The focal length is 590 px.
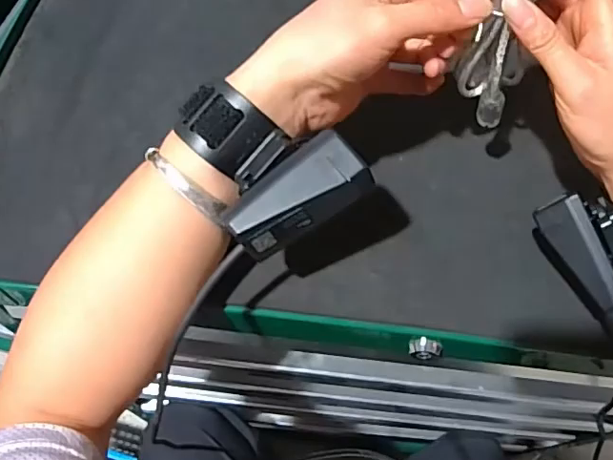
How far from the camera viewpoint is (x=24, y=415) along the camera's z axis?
267mm

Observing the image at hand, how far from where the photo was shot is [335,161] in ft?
0.902

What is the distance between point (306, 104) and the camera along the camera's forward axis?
293 mm

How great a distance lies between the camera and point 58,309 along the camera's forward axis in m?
0.280

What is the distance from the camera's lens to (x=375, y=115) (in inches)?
25.29

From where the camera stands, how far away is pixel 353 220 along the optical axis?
360 millimetres

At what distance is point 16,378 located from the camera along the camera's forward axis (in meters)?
0.273

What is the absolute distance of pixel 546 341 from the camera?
35.0 cm

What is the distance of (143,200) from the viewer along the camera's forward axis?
28.9 cm
